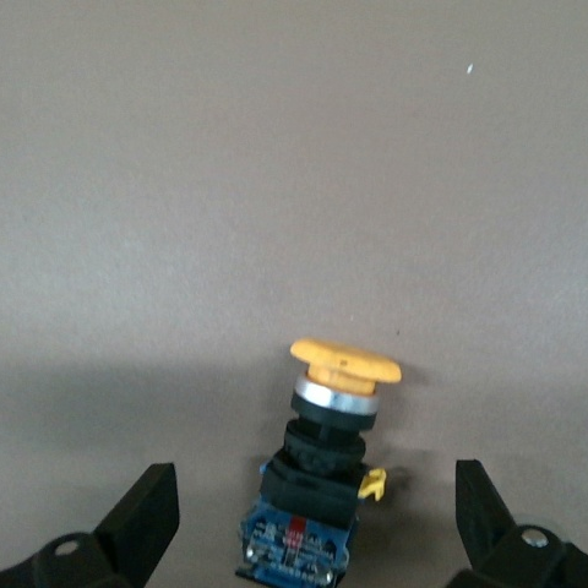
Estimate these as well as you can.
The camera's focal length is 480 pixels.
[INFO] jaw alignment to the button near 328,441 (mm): 4 to the right and 14 up
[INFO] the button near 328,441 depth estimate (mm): 153
